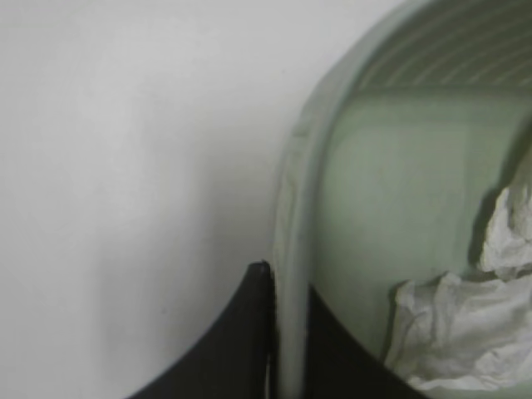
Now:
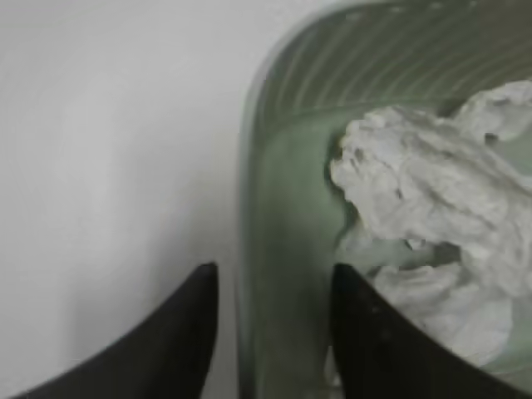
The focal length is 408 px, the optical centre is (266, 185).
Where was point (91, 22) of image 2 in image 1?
out of view
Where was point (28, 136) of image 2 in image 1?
out of view
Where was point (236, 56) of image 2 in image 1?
out of view
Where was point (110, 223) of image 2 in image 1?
out of view
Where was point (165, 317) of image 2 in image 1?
on the gripper
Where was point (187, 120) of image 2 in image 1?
out of view
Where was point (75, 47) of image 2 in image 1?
out of view
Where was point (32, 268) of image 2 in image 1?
out of view
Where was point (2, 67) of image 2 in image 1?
out of view
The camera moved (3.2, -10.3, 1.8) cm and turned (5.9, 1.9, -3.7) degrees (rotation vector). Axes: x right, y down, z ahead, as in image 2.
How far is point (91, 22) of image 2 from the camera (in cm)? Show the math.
In image 1: out of view, so can't triangulate
Estimated depth ≈ 15.3 cm
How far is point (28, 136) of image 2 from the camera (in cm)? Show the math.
In image 1: out of view, so can't triangulate
Estimated depth ≈ 15.0 cm
